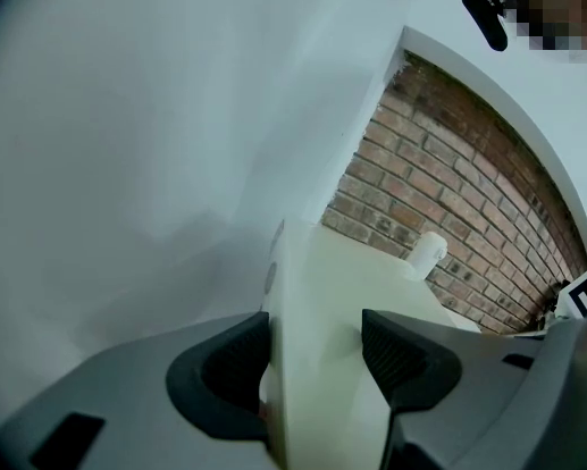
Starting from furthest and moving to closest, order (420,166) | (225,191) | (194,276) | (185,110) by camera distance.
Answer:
(420,166) > (194,276) > (225,191) > (185,110)

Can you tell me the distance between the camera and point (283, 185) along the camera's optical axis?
35.6 centimetres

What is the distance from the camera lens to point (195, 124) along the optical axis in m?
0.201

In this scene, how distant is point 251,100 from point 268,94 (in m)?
0.046

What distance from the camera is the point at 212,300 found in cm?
46.8

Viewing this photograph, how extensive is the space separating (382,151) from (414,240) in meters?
0.310

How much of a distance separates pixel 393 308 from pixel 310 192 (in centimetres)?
27.3

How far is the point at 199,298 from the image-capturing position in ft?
1.392

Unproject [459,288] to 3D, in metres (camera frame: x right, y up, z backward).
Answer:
(0.636, -0.220, -0.475)

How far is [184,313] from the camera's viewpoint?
0.388 metres

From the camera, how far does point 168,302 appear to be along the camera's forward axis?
32.8 cm

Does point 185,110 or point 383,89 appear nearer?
point 185,110

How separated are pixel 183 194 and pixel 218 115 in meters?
0.134

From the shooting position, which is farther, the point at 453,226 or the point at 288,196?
the point at 453,226

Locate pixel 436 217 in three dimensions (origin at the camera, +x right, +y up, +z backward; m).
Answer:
(0.463, 0.056, -0.445)

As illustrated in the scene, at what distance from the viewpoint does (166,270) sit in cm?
29.2

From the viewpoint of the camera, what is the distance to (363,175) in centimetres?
48.2

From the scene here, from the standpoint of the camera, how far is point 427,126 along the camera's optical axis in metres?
0.381

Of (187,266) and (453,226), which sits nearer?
(187,266)

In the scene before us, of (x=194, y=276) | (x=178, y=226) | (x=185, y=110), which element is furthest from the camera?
(x=194, y=276)

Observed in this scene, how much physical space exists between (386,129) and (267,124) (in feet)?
1.189

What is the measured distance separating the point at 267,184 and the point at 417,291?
1.089 feet

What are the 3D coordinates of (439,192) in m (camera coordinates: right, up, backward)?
(0.463, 0.136, -0.423)
